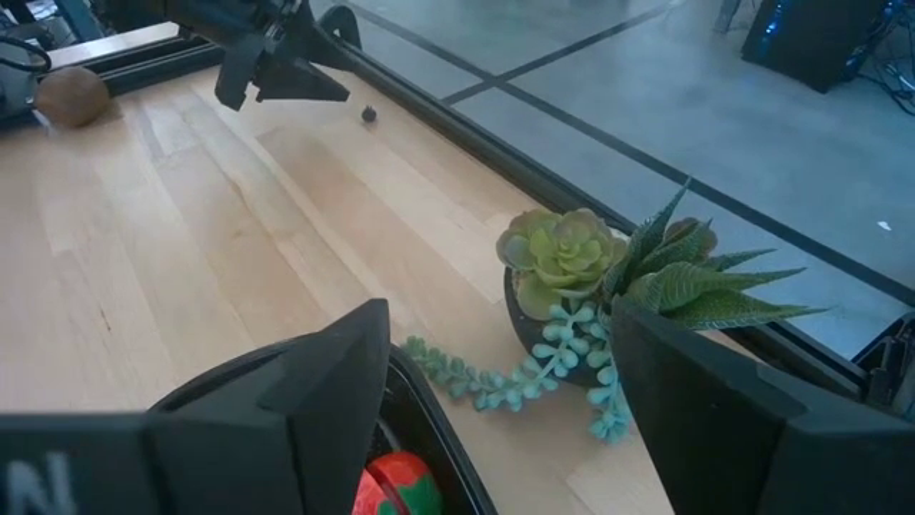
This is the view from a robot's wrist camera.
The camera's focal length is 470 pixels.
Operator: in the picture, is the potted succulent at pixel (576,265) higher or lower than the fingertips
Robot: higher
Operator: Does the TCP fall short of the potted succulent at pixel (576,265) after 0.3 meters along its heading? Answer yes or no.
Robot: no
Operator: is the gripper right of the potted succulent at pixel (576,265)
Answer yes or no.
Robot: no
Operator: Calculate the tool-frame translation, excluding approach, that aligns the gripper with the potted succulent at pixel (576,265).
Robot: 0.051 meters to the right and 0.033 meters down
